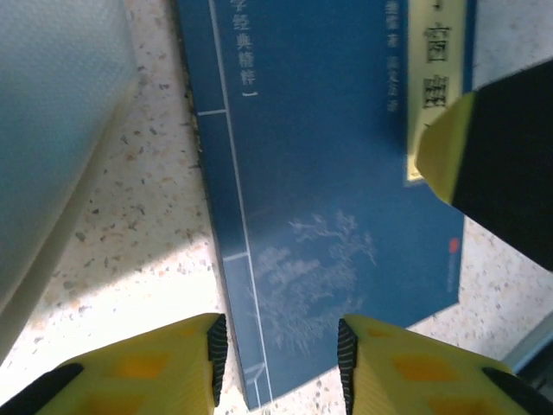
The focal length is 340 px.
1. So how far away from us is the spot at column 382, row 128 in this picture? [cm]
13.5
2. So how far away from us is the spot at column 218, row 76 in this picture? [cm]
10.3
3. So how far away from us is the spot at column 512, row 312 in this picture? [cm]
24.2
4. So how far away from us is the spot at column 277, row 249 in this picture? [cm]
12.7
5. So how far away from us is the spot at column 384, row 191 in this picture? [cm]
14.3
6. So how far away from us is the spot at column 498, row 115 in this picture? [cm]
9.4
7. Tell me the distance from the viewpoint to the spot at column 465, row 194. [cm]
10.2
